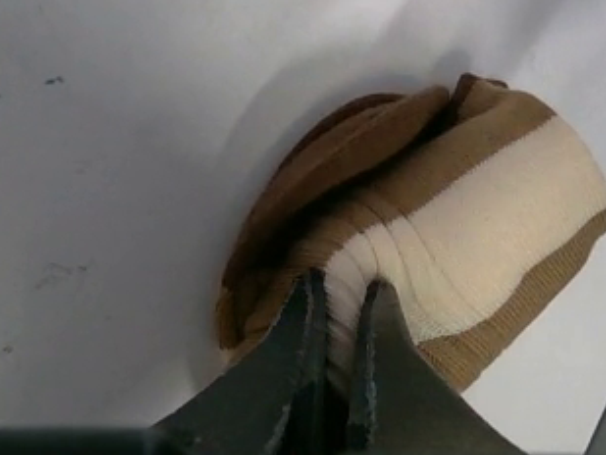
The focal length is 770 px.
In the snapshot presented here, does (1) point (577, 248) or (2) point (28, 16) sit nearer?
(2) point (28, 16)

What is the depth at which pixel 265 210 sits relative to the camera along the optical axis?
6.03 inches

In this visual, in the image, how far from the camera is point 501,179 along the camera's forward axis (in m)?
0.149

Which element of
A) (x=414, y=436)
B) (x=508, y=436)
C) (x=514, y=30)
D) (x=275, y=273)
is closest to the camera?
(x=414, y=436)

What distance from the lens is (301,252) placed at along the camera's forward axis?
14.7 centimetres

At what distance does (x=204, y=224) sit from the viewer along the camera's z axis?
0.159 m

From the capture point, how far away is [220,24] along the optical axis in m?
0.154

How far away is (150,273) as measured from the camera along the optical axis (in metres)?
0.154

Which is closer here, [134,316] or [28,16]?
[28,16]

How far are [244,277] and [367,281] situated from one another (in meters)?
0.028

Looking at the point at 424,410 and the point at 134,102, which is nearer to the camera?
the point at 424,410

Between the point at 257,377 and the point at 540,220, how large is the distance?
78 millimetres

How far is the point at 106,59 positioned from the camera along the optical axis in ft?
0.466

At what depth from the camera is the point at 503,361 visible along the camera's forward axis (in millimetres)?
227

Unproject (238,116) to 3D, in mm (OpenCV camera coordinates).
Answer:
(-13, -23, 160)

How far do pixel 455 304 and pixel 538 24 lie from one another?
105mm

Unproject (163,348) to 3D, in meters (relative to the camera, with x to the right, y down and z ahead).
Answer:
(-0.027, 0.024, 0.158)

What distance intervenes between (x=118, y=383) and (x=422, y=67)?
10.2 centimetres

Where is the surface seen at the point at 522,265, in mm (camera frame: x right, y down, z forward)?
(44, 8, 152)

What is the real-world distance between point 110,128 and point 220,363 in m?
0.055

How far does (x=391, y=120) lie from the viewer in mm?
154

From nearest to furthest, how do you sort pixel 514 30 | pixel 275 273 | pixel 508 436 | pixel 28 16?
pixel 28 16 → pixel 275 273 → pixel 514 30 → pixel 508 436

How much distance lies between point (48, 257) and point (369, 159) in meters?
0.062
